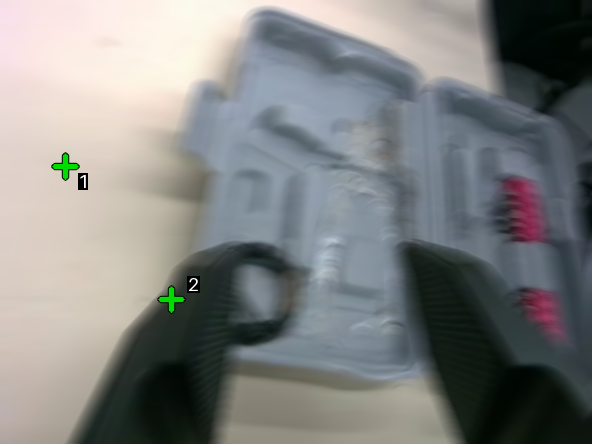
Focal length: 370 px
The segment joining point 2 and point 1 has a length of 14.4 centimetres.
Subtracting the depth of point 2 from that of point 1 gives 10.6 centimetres.
